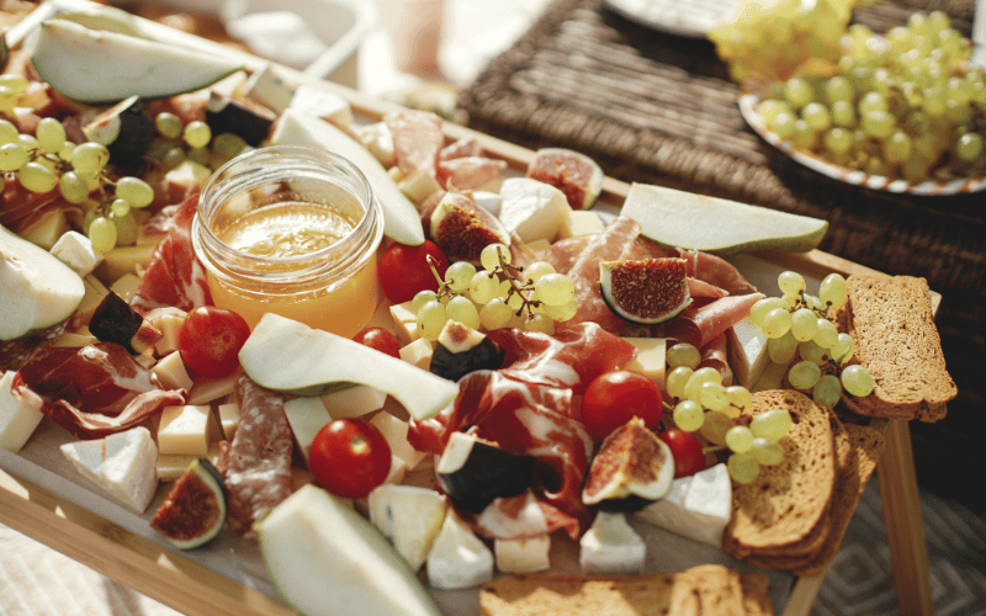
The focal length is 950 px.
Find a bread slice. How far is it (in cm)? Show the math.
Position in the image: (786, 481)
Endpoints: (762, 550), (812, 402)
Span in pixels = √((812 - 762)² + (550 - 402)²) = 156 px
Real span ≈ 5.7 cm
Depth = focal length · real span / span in pixels = 950 · 5.7 / 156 = 34.7 cm
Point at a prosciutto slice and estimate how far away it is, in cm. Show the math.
Position in the image: (94, 388)
Endpoints: (15, 377), (184, 403)
Span in pixels = √((184 - 15)² + (403 - 377)²) = 171 px
Real span ≈ 6.8 cm
Depth = focal length · real span / span in pixels = 950 · 6.8 / 171 = 37.8 cm
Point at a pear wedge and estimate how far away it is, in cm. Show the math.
Position in the image: (719, 223)
Endpoints: (623, 208), (820, 238)
Span in pixels = √((820 - 623)² + (238 - 208)²) = 199 px
Real span ≈ 9.1 cm
Depth = focal length · real span / span in pixels = 950 · 9.1 / 199 = 43.4 cm
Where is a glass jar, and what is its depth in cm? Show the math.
Position in the image: (291, 239)
Endpoints: (212, 178), (377, 301)
Span in pixels = √((377 - 212)² + (301 - 178)²) = 206 px
Real span ≈ 8.7 cm
Depth = focal length · real span / span in pixels = 950 · 8.7 / 206 = 40.1 cm
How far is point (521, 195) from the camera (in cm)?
44.4
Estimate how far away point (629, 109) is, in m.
0.599
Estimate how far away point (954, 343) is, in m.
0.520
